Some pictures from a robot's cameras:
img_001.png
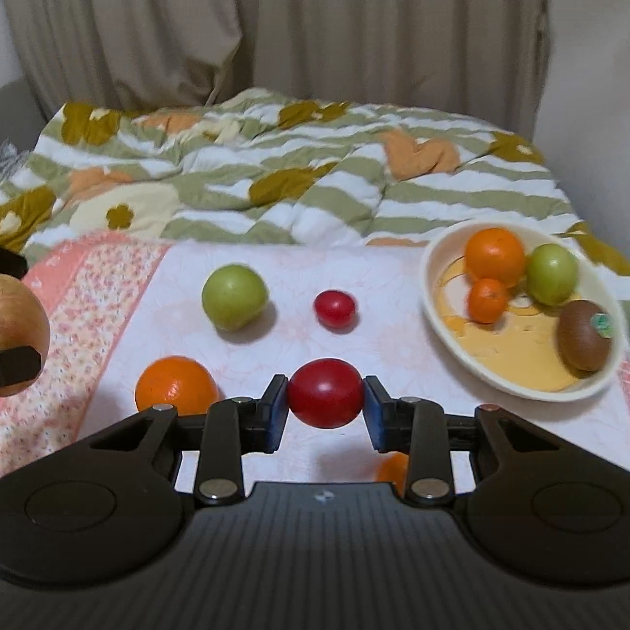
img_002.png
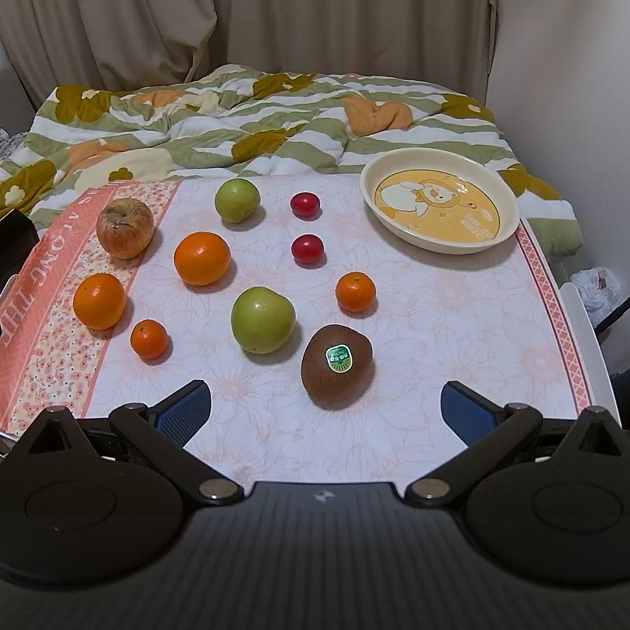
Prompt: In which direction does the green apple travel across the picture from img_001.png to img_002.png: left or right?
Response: left

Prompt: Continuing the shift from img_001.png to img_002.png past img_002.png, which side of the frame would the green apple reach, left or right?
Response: left

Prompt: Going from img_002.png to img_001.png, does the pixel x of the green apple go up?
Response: yes

